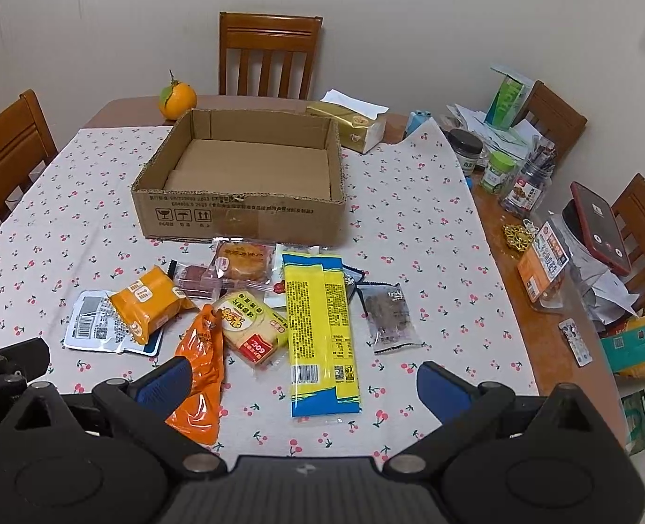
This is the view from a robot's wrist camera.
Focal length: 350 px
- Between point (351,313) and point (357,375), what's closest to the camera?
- point (357,375)
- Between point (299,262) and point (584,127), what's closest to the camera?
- point (299,262)
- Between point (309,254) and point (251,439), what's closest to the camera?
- point (251,439)
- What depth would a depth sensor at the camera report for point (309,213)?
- 0.40 meters
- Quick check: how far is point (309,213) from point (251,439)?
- 0.25 meters
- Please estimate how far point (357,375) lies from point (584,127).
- 1.37 meters
